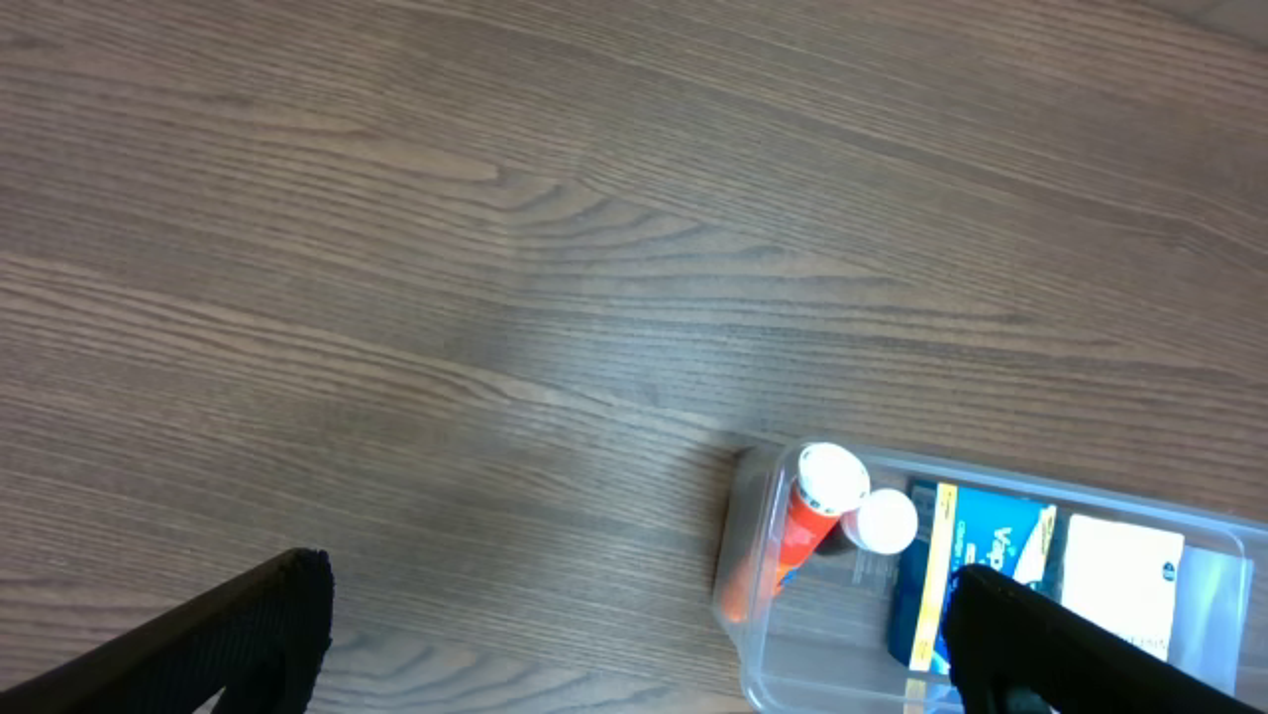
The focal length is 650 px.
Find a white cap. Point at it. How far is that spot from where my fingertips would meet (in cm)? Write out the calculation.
Where the fingertips would meet: pixel (630, 586), depth ≈ 9.5 cm
White cap: pixel (878, 526), depth ≈ 29.4 cm
Forward = object depth - fingertip depth = 29.4 - 9.5 = 19.9 cm
Right of the fingertips ≈ 11.2 cm
Down from the fingertips ≈ 4.3 cm
Total distance = √(forward² + right² + down²) = √(19.9² + 11.2² + 4.3²) = 23.2 cm
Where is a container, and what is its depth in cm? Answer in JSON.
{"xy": [817, 663], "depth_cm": 40.0}
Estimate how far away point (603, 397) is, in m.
0.394
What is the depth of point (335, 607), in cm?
36.1
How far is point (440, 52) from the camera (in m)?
0.392
